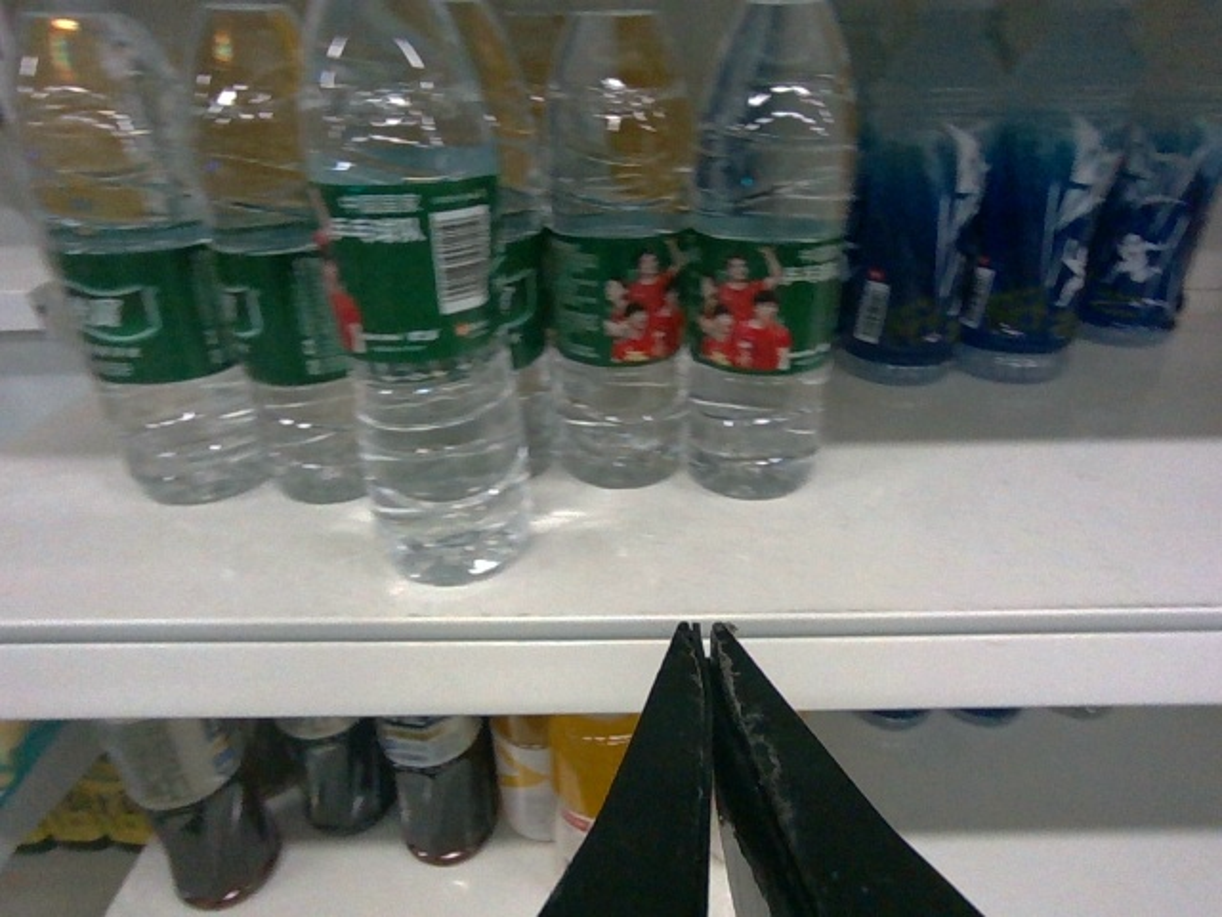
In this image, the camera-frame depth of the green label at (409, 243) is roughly 22.5 cm.
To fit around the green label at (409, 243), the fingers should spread 4.5 cm.
